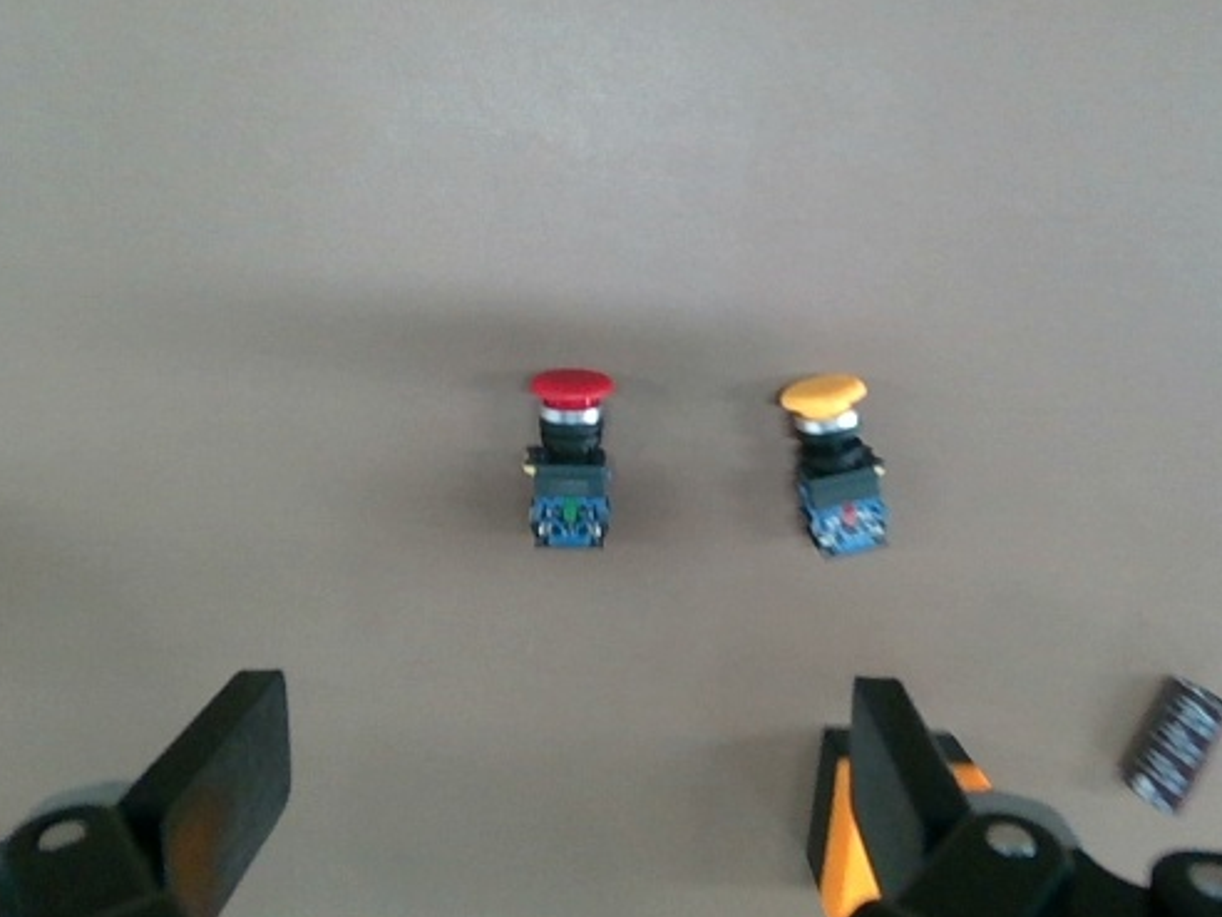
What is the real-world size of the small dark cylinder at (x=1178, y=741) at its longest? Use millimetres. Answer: 64 millimetres
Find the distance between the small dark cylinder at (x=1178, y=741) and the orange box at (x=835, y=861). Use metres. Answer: 0.188 metres
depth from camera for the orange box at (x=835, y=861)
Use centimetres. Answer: 45.6 centimetres
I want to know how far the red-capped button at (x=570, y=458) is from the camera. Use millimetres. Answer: 440 millimetres
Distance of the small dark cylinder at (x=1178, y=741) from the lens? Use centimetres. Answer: 48.4 centimetres
